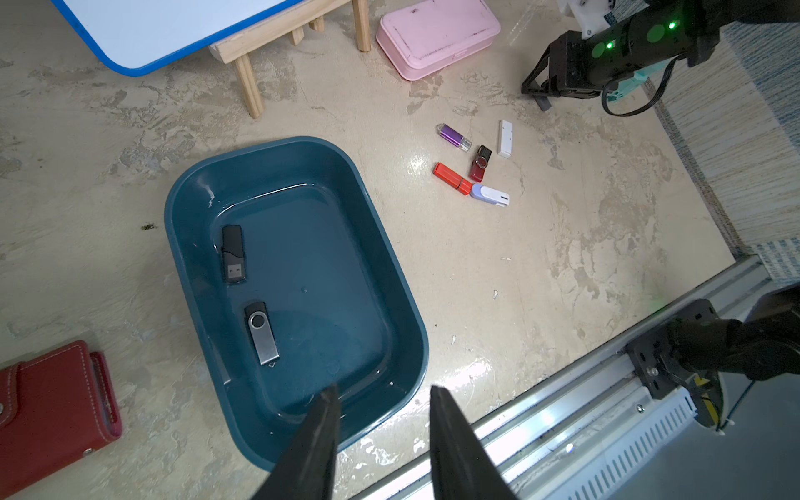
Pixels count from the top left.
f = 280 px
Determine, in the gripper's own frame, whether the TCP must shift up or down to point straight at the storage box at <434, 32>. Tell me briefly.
You'd move up.
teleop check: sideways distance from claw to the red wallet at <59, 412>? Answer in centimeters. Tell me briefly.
24.3 cm to the left.
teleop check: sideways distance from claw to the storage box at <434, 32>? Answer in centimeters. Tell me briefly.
6.5 cm to the right.
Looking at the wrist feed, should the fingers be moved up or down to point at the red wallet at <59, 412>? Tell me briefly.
Down from the camera's view.
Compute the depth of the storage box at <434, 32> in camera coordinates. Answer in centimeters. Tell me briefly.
I'd estimate 39.2 cm.
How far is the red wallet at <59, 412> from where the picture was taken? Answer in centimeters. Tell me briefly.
Around 20.6 cm.
